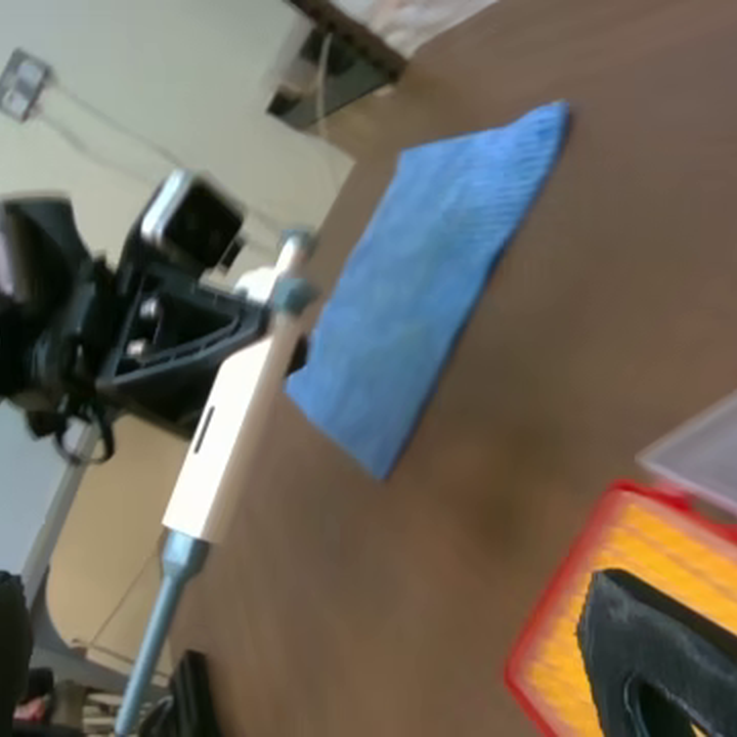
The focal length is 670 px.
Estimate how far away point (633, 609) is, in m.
0.08
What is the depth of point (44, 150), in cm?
159.0
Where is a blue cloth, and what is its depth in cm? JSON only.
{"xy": [467, 181], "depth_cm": 58.6}
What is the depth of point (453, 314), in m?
0.51
